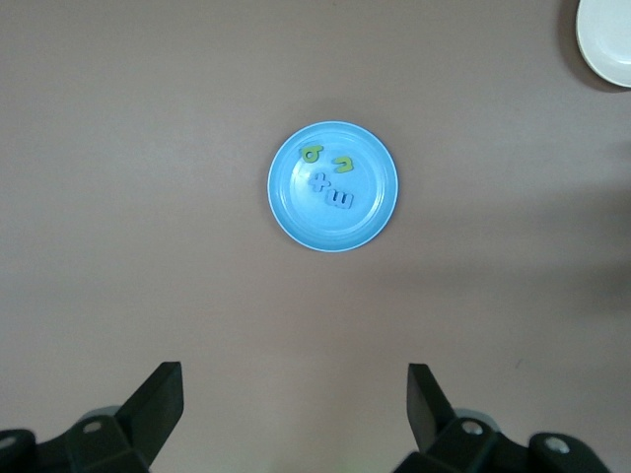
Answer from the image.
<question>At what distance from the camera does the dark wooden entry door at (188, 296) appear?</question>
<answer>Not in the image</answer>
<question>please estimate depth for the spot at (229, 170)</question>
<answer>0.608 metres</answer>
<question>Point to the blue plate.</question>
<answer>(334, 186)</answer>
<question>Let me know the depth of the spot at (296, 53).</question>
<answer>0.578 metres</answer>
